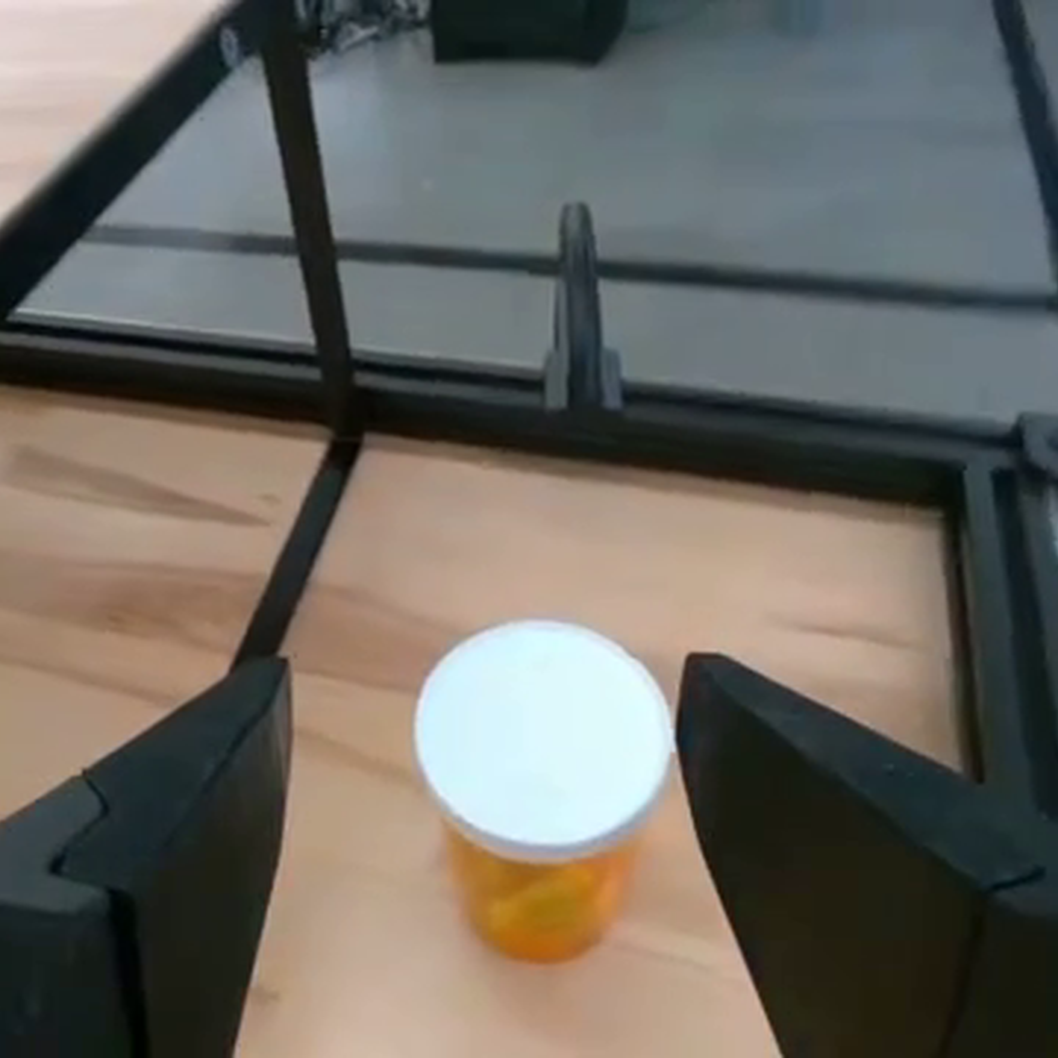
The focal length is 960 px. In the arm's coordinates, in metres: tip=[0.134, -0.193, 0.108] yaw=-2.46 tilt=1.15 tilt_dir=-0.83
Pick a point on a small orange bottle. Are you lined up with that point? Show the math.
Small orange bottle: at (542, 786)
Spot straight below the gripper: (537, 1050)
Error right in the picture: about 0.005 m
Error up in the picture: about 0.022 m
Picture right, in the arm's axes = (cos(yaw), sin(yaw)) = (cos(-2.46), sin(-2.46)) = (-0.777, -0.630)
Picture up, in the arm's axes = (-sin(yaw), cos(yaw)) = (0.630, -0.777)
Move = error right * picture right + error up * picture up = 0.005 * (-0.777, -0.630) + 0.022 * (0.630, -0.777) = (0.010, -0.020) m
Target = tip + move = (0.134, -0.193) + (0.010, -0.020) = (0.144, -0.213) m
Distance to move = sqrt(0.010^2 + (-0.020)^2) = 0.022 m
Lined up (within 0.02 m)? 0.022 >= 0.02, so no
